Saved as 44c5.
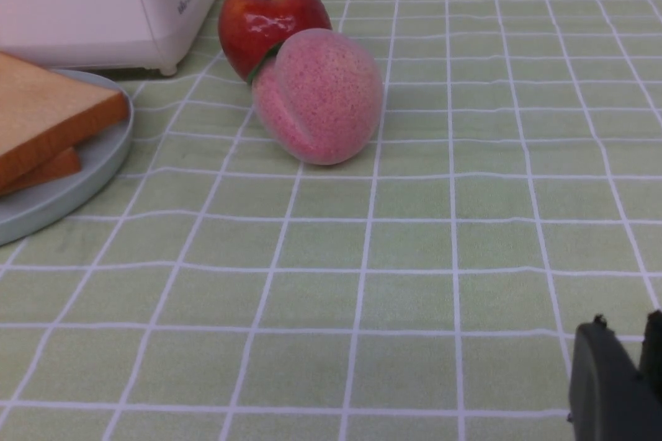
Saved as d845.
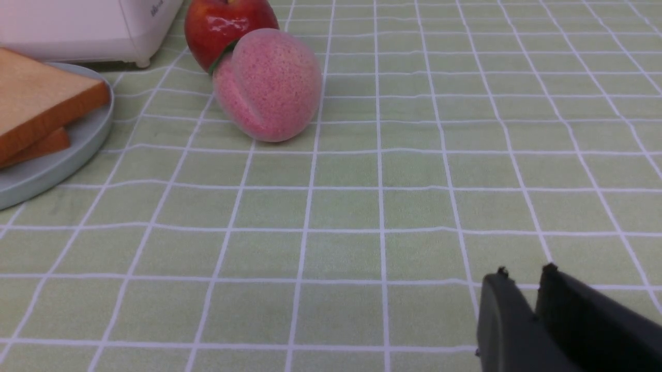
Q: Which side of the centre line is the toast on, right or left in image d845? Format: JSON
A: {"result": "left"}
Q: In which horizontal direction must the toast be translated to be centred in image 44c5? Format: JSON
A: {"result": "right"}
